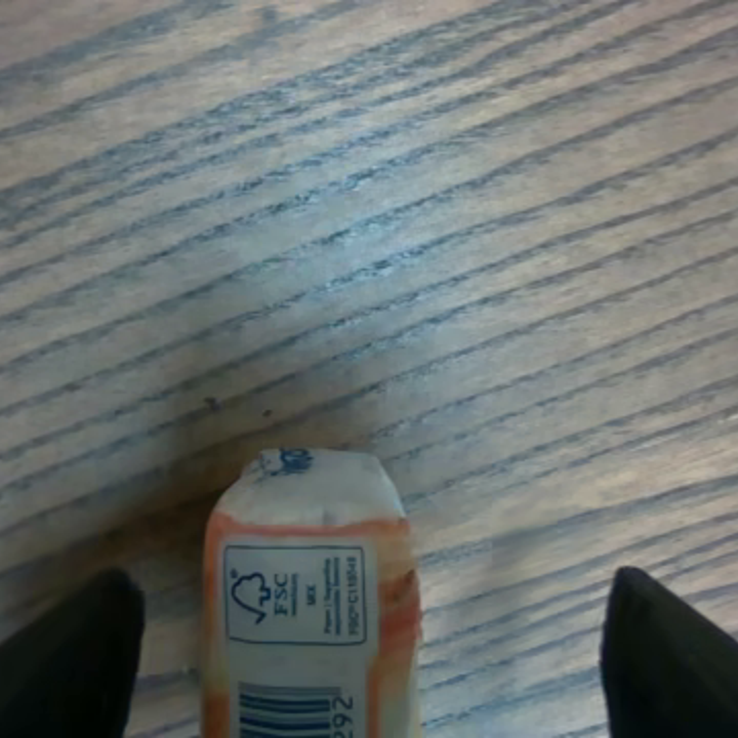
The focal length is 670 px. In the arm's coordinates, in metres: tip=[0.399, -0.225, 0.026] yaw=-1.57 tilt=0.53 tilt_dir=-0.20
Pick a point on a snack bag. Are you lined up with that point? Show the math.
Snack bag: pixel (312, 585)
Going straight down, the gripper lands at: (356, 606)
Offset right in the image ≈ -0.008 m
Offset up in the image ≈ 0.009 m
Image right, in the arm's axes = (cos(yaw), sin(yaw)) = (cos(-1.57), sin(-1.57)) = (0.001, -1.000)
Image up, in the arm's axes = (-sin(yaw), cos(yaw)) = (1.000, 0.001)
Move = offset right × image right + offset up × image up = -0.008 × (0.001, -1.000) + 0.009 × (1.000, 0.001) = (0.009, 0.008) m
Goal = tip + move = (0.399, -0.225) + (0.009, 0.008) = (0.408, -0.217) m
Length of the move = √(0.009² + 0.008²) = 0.012 m
Lined up (within 0.02 m)? 0.012 < 0.02, so yes
